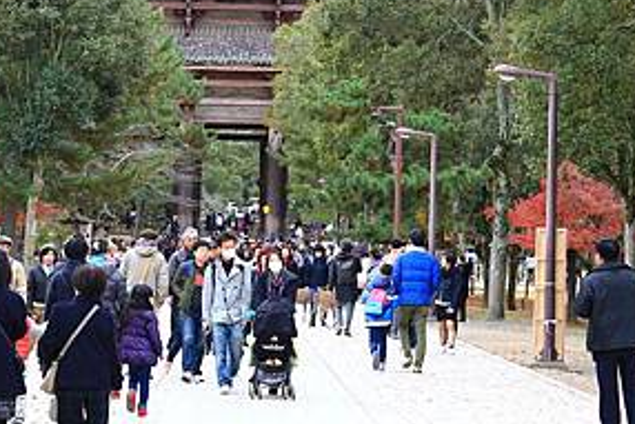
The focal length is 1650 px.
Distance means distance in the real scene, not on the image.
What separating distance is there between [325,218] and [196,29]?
862 centimetres

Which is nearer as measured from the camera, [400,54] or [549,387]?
[549,387]

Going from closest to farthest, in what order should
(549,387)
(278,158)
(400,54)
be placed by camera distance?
(549,387) → (400,54) → (278,158)

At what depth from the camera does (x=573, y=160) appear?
3286cm

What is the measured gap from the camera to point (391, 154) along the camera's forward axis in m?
46.1

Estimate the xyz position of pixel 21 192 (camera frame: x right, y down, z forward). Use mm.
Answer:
(-6578, -440, 36379)

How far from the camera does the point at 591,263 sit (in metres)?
51.5

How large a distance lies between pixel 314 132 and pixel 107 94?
11.6 m

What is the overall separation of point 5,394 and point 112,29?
2785 cm

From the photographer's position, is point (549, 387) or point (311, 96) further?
point (311, 96)

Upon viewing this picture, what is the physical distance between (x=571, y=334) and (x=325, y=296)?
719 cm

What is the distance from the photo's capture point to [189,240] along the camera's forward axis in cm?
2042

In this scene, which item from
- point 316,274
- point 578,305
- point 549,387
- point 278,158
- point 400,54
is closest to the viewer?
point 578,305

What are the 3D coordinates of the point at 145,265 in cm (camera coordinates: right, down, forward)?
(-179, 56, 1714)

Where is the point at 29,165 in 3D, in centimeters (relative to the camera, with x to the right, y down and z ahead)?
(-647, -105, 3687)

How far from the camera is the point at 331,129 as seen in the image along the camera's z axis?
46.9m

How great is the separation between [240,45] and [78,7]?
78.3 ft

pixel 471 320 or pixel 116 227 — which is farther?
pixel 116 227

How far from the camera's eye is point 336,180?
46.9 m

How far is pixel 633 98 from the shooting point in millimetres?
28731

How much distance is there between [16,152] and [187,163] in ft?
65.2

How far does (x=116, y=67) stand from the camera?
37379mm

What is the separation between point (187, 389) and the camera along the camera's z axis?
1806 centimetres
